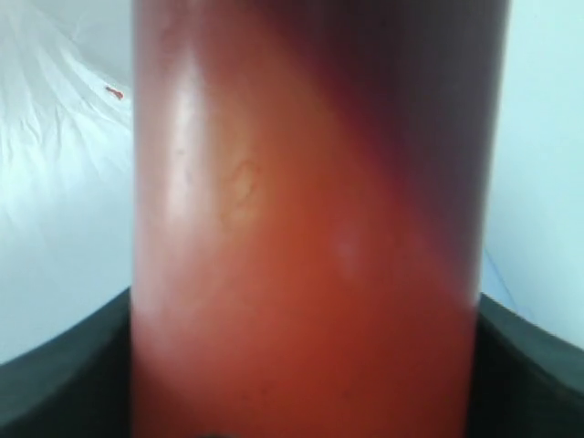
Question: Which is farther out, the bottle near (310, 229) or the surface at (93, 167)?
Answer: The surface at (93, 167).

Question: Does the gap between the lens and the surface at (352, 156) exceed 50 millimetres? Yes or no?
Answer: Yes.

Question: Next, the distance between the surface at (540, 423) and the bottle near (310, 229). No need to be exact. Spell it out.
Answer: Forty-nine millimetres.

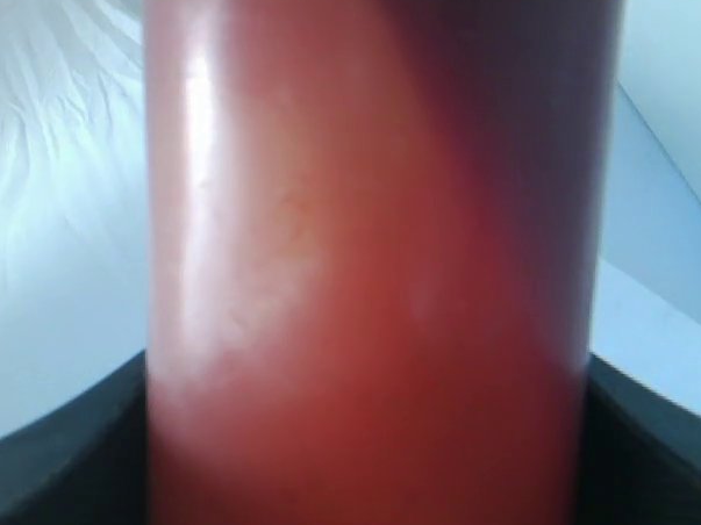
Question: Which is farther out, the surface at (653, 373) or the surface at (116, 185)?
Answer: The surface at (653, 373).

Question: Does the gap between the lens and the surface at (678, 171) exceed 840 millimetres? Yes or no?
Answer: No.

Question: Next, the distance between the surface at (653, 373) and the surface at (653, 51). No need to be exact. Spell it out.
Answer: One hundred ninety-two millimetres.

